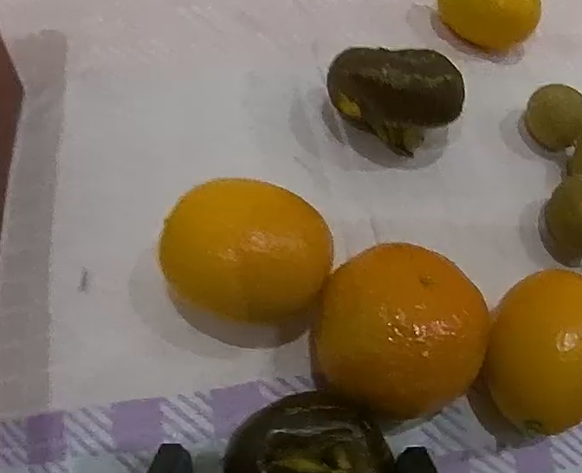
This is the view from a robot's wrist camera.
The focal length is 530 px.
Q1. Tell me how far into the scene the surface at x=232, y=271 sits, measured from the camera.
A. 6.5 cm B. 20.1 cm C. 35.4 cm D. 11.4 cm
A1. D

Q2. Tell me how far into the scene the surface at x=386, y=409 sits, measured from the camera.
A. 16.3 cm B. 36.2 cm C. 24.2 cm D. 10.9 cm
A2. D

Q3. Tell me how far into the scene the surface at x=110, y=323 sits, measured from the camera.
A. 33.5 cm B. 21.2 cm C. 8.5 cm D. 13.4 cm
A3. D

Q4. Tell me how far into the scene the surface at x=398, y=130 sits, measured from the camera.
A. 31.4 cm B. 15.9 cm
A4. B

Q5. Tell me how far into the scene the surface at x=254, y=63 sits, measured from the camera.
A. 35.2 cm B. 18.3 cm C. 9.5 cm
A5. B

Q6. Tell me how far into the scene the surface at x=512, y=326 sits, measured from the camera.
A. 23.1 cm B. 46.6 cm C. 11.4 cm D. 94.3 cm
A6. C

